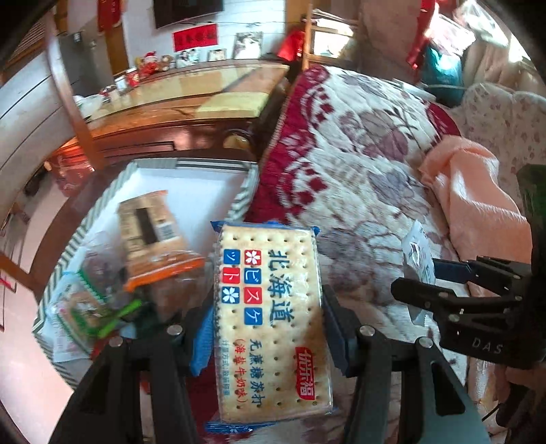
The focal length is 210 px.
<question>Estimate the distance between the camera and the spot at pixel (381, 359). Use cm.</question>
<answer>5.8 cm.</answer>
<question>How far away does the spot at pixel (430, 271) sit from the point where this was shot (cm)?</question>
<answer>13.7 cm.</answer>
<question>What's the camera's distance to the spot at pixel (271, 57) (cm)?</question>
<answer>124.7 cm.</answer>
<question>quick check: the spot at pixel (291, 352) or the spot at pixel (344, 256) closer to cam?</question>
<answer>The spot at pixel (291, 352).</answer>
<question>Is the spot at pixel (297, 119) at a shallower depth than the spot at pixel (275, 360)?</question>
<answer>No.</answer>
